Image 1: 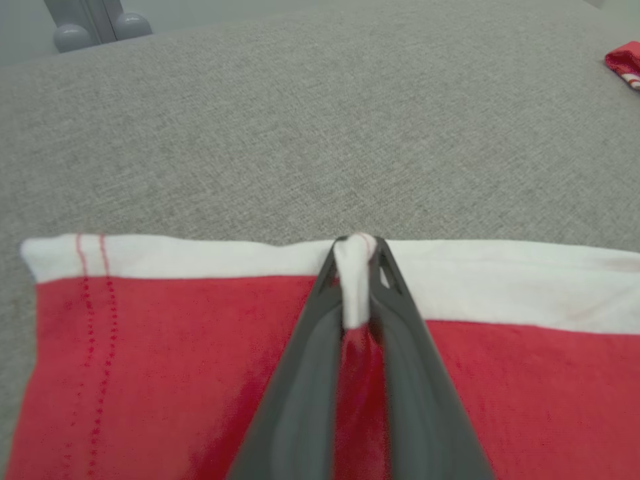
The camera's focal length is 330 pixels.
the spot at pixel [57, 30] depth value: 37.8 centimeters
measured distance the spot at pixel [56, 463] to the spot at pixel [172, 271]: 5.3 centimeters
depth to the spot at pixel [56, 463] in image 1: 7.8 centimeters
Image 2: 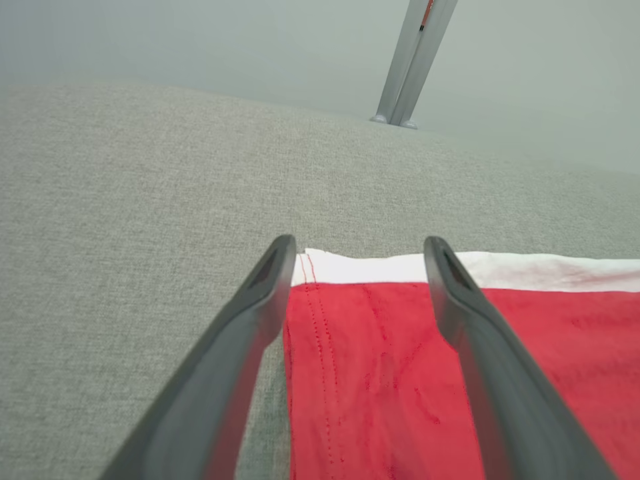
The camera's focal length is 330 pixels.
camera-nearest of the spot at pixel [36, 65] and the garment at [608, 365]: the garment at [608, 365]
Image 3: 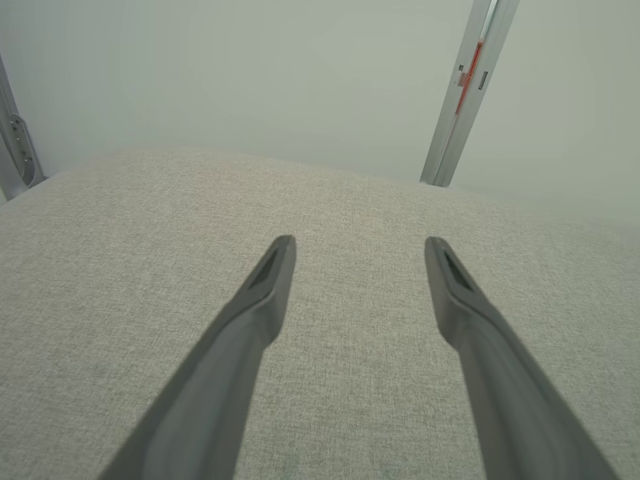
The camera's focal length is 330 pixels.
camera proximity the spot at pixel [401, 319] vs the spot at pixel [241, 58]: the spot at pixel [401, 319]
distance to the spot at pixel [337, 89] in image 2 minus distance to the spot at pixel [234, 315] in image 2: 54.3 centimeters
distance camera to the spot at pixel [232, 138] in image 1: 13.7 centimeters
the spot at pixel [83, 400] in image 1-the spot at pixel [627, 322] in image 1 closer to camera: the spot at pixel [83, 400] in image 1
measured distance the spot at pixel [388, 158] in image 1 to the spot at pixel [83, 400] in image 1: 13.0 centimeters
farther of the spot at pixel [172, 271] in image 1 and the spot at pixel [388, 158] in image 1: the spot at pixel [388, 158] in image 1
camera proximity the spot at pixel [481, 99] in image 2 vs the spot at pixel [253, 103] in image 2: the spot at pixel [253, 103] in image 2
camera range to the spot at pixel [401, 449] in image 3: 17.5 centimeters
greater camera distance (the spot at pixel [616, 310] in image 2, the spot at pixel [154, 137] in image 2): the spot at pixel [154, 137] in image 2
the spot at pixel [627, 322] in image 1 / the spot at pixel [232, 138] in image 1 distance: 16.9 centimeters
